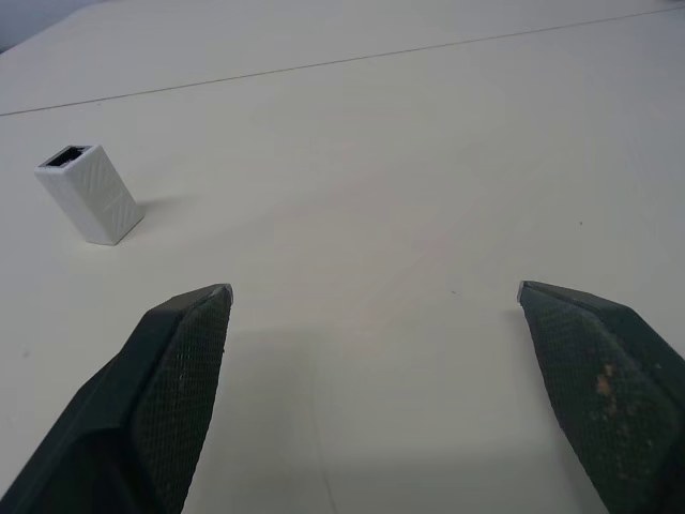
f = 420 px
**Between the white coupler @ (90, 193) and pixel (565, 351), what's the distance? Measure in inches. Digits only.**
6.4

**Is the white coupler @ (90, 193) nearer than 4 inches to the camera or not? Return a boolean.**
False

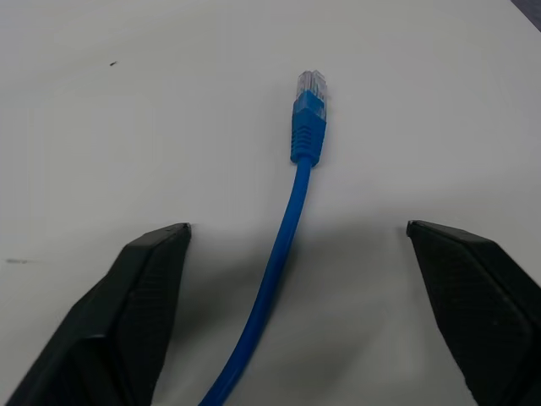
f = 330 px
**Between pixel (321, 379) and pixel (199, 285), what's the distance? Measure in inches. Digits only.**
1.7

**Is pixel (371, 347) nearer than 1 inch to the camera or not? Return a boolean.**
False

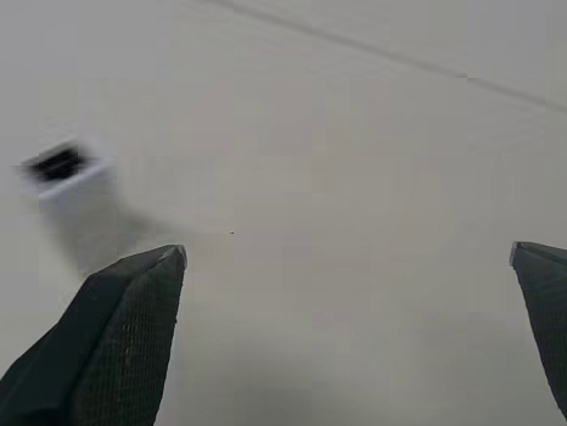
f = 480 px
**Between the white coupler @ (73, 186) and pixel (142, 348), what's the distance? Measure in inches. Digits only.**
2.7

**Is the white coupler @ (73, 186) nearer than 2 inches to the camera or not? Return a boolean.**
False

